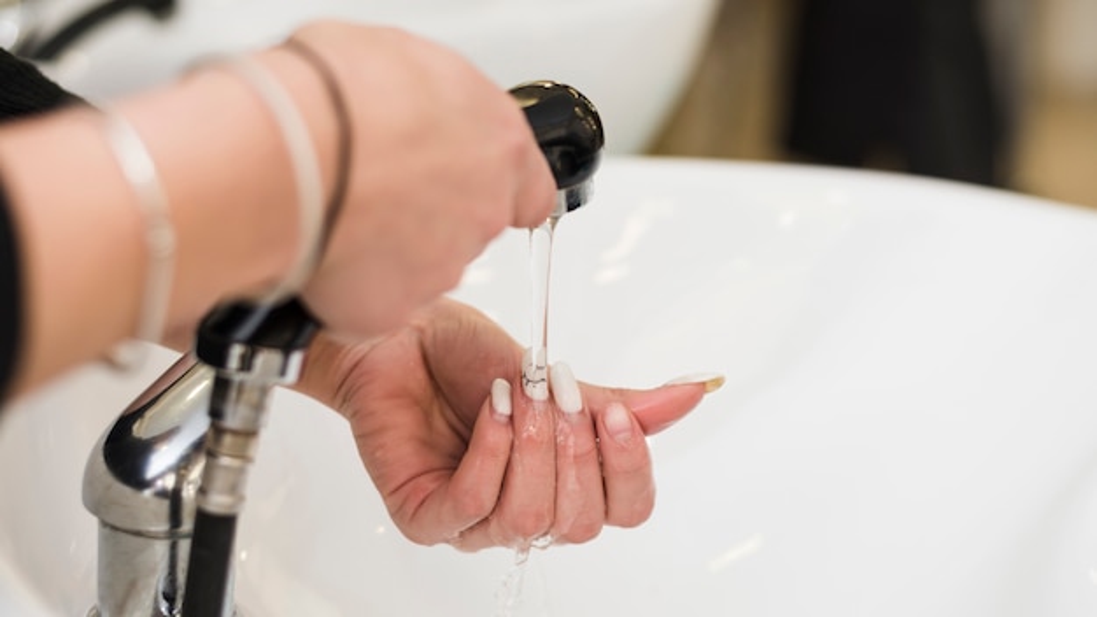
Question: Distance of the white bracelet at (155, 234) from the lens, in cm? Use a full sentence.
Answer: In camera coordinates, the white bracelet at (155, 234) has a depth of 54.8 centimeters.

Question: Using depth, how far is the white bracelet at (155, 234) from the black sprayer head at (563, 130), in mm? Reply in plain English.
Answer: Straight-line distance, the white bracelet at (155, 234) to the black sprayer head at (563, 130): 162 millimeters.

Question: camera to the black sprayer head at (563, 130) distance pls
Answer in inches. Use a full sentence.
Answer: From the lens, the black sprayer head at (563, 130) is about 26.3 inches away.

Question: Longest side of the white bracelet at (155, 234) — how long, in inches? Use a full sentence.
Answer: A ruler laid along the white bracelet at (155, 234) would read about 2.4 inches.

